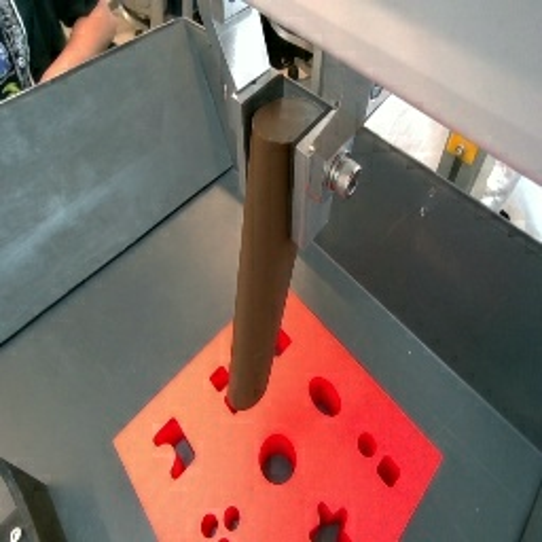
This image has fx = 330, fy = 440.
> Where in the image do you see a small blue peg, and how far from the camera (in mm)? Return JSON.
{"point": null, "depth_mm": null}
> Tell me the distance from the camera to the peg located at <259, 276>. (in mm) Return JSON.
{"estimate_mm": 152}
